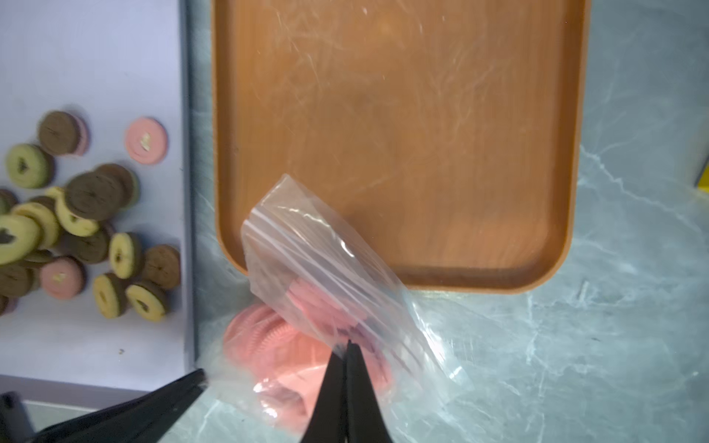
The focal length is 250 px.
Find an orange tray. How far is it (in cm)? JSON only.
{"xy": [422, 134], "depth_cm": 16.1}
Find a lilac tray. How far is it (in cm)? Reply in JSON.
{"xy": [96, 57], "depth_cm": 18.2}
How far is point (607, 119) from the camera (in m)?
0.153
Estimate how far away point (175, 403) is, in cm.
13.3
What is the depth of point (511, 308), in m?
0.167
